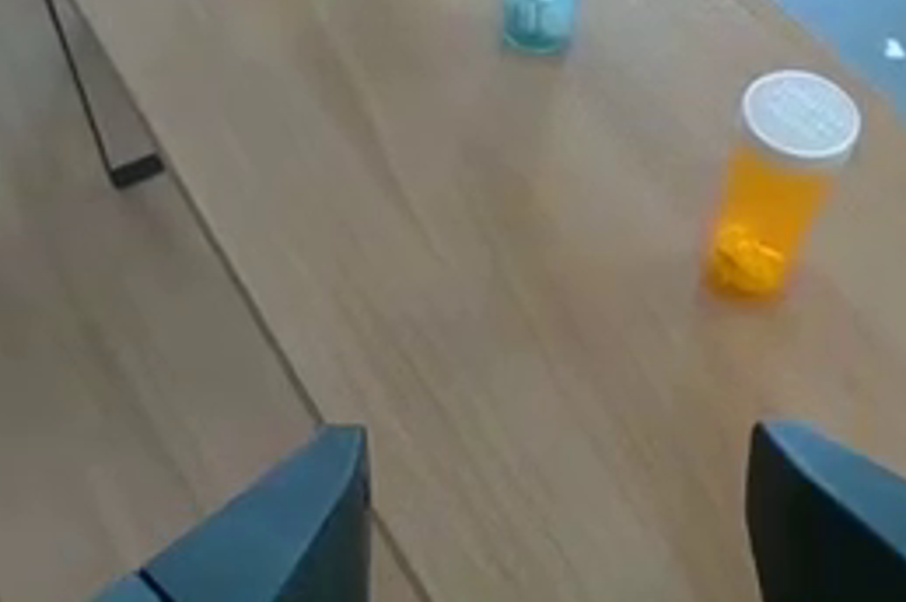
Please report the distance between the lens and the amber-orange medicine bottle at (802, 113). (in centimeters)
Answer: 25.5
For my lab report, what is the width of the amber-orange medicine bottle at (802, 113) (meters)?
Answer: 0.023
